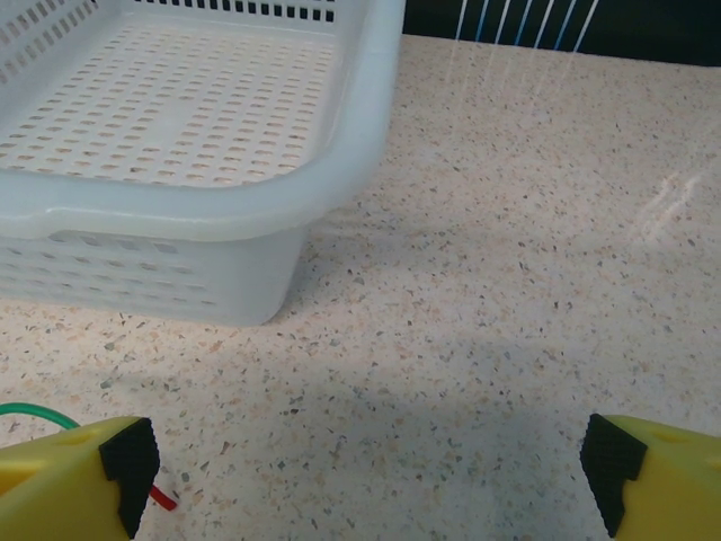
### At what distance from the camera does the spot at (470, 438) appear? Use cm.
16.6 centimeters

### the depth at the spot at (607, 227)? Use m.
0.245 meters

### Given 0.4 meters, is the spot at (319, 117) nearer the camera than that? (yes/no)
Yes

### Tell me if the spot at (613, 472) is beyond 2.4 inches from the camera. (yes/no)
Yes

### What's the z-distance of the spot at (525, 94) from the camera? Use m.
0.332 meters

